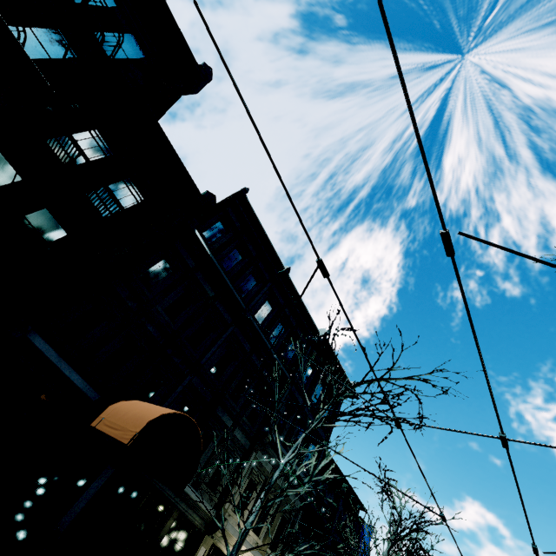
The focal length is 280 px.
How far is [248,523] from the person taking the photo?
8156 millimetres

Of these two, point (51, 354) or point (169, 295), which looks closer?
point (51, 354)

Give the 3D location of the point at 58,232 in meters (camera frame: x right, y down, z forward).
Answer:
(-6.72, -1.40, 8.52)

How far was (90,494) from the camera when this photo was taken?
27.4 ft

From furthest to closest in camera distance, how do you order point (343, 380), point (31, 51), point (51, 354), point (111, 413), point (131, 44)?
point (343, 380) → point (131, 44) → point (31, 51) → point (51, 354) → point (111, 413)

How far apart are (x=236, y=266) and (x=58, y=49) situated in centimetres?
1012

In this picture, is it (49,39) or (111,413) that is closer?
(111,413)

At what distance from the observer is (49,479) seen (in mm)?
7699

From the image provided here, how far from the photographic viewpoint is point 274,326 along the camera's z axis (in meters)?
15.9

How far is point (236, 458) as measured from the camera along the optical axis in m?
12.5

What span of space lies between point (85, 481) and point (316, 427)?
718 centimetres

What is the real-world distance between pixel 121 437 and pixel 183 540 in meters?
7.43

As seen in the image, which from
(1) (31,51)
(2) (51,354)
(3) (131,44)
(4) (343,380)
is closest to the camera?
(2) (51,354)

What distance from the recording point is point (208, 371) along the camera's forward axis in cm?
1213

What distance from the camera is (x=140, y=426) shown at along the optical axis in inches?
243

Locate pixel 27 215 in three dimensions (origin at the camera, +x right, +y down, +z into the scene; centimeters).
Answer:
(-721, -181, 799)

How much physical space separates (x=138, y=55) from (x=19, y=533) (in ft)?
54.0

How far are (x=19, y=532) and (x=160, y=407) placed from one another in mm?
4879

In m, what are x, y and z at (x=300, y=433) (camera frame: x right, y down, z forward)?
(1.25, 8.82, 15.72)

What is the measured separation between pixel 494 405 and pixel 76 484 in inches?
422

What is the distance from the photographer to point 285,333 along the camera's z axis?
16500 millimetres

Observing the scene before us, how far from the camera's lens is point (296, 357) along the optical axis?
1702 cm

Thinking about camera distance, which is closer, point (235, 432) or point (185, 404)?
point (185, 404)
